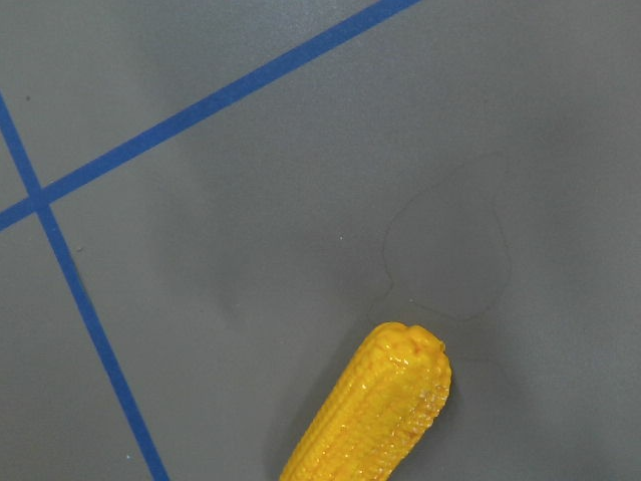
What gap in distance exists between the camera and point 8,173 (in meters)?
0.282

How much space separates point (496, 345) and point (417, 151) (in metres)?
0.108

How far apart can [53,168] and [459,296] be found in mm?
246

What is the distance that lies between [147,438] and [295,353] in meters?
0.107

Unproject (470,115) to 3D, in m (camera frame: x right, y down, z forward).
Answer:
(0.076, -0.063, 0.234)

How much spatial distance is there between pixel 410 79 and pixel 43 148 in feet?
0.713

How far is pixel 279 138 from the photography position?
251 millimetres

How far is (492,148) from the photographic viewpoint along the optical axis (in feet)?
0.764

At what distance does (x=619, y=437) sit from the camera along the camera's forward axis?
23.2cm

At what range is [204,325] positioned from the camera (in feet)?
0.874

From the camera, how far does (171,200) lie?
10.41 inches

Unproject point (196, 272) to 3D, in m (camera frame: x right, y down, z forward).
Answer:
(-0.071, 0.018, 0.265)

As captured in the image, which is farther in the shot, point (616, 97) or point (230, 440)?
point (230, 440)

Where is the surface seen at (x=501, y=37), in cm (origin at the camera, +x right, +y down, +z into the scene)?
(9.0, -10.1, 22.9)

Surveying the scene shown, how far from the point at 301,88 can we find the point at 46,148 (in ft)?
0.519

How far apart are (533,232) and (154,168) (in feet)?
0.681

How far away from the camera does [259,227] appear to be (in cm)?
25.7

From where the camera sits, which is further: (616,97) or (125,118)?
(125,118)

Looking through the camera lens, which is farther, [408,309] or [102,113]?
[102,113]

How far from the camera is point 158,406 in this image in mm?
275

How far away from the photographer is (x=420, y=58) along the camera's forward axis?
0.236 m
